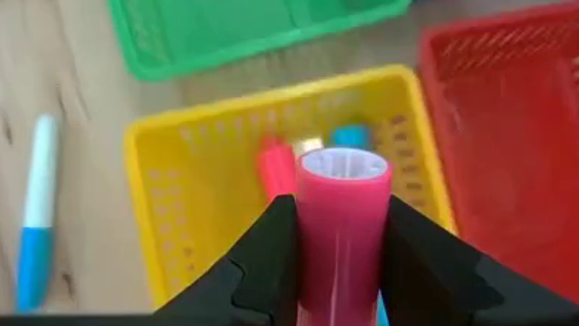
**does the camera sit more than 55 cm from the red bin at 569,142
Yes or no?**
No

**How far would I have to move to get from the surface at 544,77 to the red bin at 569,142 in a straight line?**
3.6 cm

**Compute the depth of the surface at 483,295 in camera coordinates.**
Close to 6.3 cm.

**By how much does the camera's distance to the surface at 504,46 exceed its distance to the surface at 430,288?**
The surface at 504,46 is farther by 14.3 cm.

